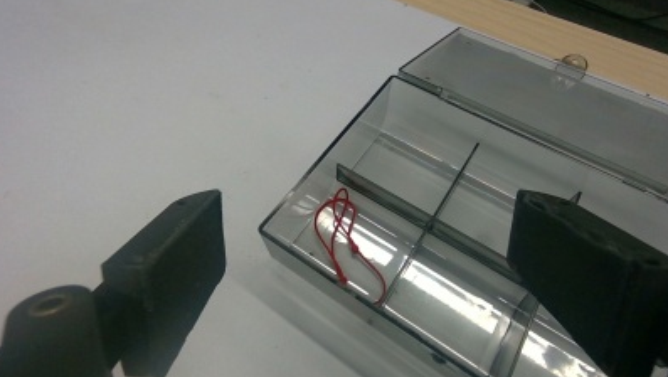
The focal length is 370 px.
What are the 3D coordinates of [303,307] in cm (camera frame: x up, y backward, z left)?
(-6.1, -18.9, 1.6)

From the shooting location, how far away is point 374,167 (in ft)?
0.765

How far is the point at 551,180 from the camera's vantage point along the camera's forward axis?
22.6 centimetres

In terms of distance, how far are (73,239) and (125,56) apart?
0.162m

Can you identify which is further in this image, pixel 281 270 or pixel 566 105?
pixel 566 105

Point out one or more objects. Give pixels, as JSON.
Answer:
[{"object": "red cord", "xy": [352, 248]}, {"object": "clear compartment box", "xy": [446, 238]}]

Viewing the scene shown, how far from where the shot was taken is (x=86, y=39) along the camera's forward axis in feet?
0.999

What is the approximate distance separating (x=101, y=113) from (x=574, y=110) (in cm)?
33.9

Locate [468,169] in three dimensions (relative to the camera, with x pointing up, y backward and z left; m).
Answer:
(0.012, -0.232, -0.085)

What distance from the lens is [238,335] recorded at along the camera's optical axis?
0.597 feet

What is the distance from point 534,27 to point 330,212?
251mm

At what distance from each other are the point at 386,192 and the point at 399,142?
0.054 m

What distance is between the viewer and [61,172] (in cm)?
23.3

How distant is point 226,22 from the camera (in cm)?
31.6

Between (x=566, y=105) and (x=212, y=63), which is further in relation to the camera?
(x=212, y=63)

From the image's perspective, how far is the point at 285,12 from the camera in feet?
1.061

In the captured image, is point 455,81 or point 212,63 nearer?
point 455,81

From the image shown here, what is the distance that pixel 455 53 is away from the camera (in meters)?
0.281
